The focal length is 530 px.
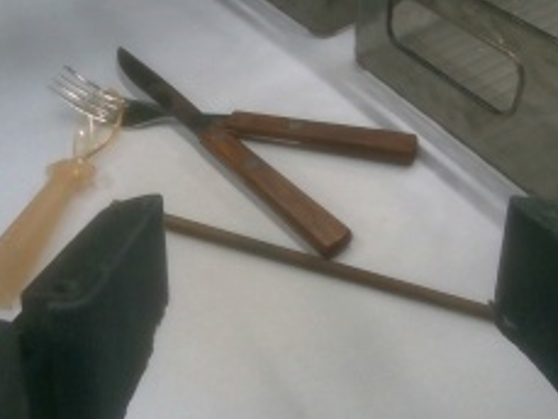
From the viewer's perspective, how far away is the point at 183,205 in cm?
25.3

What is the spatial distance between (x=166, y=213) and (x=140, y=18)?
0.623 ft

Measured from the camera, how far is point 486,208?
24.0cm

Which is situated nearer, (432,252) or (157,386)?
(157,386)

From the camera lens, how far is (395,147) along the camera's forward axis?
0.256 m

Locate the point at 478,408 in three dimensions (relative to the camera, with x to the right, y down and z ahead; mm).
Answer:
(69, 68, 184)

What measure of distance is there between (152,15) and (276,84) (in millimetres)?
124

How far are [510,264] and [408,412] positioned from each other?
106 mm

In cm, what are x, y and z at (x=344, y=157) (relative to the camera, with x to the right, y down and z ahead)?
(3.3, -2.7, 26.8)

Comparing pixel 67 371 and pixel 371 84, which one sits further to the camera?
pixel 371 84

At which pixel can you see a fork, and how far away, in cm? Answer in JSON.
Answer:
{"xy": [79, 103], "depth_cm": 30.9}

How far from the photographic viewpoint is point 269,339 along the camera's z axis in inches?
8.10

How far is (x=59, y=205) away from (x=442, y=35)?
0.201 metres

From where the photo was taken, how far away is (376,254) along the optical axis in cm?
22.8

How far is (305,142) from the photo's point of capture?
0.887 ft

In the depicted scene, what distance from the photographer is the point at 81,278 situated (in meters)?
0.071

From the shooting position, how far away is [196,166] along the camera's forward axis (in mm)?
270

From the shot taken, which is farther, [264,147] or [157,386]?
[264,147]
